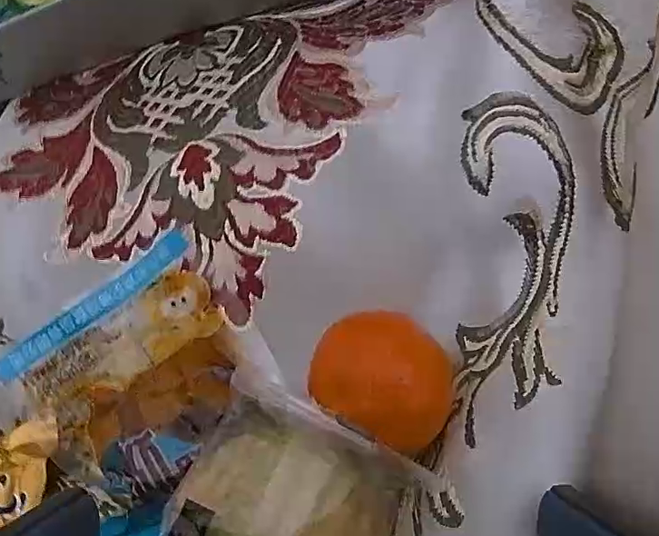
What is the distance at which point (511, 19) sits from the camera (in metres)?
0.18

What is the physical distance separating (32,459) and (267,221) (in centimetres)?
10.8

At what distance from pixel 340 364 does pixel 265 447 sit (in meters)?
0.03

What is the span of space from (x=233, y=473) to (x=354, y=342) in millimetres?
42

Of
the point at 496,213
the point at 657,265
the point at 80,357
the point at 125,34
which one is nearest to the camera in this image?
the point at 657,265

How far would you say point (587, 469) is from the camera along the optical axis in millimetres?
140

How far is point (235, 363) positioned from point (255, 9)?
0.12 meters

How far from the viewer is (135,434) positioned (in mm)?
180

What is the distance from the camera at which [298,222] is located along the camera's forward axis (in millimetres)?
191

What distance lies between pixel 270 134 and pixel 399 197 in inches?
1.77

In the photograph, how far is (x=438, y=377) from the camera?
0.15 m

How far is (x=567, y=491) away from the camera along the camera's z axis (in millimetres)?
129

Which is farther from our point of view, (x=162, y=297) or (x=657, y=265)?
(x=162, y=297)

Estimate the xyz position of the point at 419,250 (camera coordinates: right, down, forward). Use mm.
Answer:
(24, -5, 179)

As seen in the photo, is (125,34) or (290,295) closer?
(290,295)

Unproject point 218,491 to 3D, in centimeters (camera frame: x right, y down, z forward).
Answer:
(-2.6, 5.1, 14.9)

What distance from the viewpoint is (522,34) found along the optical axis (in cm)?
17.7

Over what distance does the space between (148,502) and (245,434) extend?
4.0cm

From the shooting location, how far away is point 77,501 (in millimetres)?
111

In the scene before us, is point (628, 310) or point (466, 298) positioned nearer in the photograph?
point (628, 310)

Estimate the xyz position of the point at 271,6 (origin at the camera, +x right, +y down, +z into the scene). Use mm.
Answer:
(-20, -91, 223)

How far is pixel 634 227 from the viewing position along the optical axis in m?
0.16

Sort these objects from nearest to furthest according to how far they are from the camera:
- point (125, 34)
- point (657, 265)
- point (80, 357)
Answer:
1. point (657, 265)
2. point (80, 357)
3. point (125, 34)
